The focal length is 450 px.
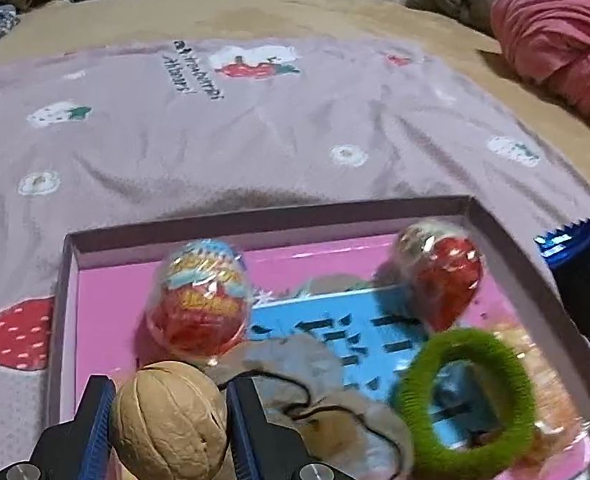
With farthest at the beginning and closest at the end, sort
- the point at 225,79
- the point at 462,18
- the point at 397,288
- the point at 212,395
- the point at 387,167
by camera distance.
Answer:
the point at 462,18
the point at 225,79
the point at 387,167
the point at 397,288
the point at 212,395

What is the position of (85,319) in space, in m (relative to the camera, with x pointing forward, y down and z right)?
(0.237, 0.046, -0.121)

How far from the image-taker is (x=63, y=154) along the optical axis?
1.195 feet

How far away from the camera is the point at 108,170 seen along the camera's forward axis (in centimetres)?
34.8

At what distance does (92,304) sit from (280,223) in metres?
0.135

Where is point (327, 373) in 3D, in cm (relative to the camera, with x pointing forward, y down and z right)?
(17.6, 5.3, 1.4)

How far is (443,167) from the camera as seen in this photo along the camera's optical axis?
41.9cm

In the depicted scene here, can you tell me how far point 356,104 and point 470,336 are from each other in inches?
14.15

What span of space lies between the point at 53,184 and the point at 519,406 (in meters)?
0.362

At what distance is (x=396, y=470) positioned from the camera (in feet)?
0.551

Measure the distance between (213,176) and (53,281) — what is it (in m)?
0.153

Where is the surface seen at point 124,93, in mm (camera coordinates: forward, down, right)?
(487, -178, -195)

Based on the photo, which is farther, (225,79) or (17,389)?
(225,79)

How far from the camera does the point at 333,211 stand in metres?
0.315

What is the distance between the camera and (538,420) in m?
0.199

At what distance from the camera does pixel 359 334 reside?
0.859 feet

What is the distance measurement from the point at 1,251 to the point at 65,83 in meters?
0.339

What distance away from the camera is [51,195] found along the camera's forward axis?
1.040ft

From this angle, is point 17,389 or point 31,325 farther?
point 31,325

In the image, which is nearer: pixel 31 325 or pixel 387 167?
pixel 31 325

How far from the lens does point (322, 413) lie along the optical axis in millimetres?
167

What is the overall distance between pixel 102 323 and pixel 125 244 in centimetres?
5.7

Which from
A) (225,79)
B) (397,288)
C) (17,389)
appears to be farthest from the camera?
(225,79)
